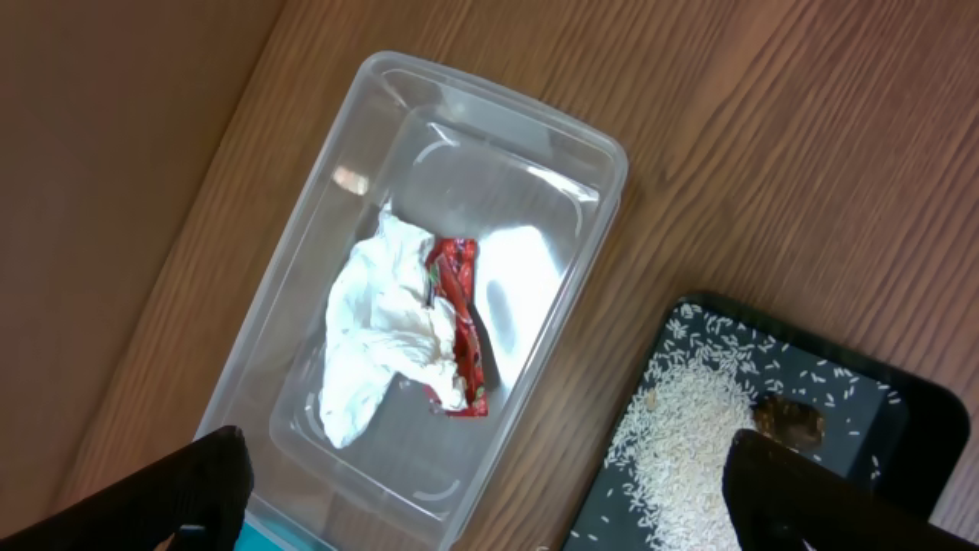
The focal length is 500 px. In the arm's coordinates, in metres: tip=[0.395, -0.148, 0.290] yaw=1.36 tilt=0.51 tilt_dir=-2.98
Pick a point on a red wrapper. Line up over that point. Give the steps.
Red wrapper: pixel (450, 262)
Spot straight below the gripper: (561, 335)
Offset right in the image ≈ -0.084 m
Offset up in the image ≈ 0.056 m
Image right, in the arm's axes = (cos(yaw), sin(yaw)) = (cos(1.36), sin(1.36)) = (0.209, 0.978)
Image up, in the arm's axes = (-sin(yaw), cos(yaw)) = (-0.978, 0.209)
Move = offset right × image right + offset up × image up = -0.084 × (0.209, 0.978) + 0.056 × (-0.978, 0.209) = (-0.072, -0.070) m
New position = tip + move = (0.395, -0.148) + (-0.072, -0.070) = (0.323, -0.218) m
Length of the move = √((-0.072)² + (-0.070)²) = 0.100 m
Lined up before the move (within 0.02 m)? 0.100 ≥ 0.02, so no
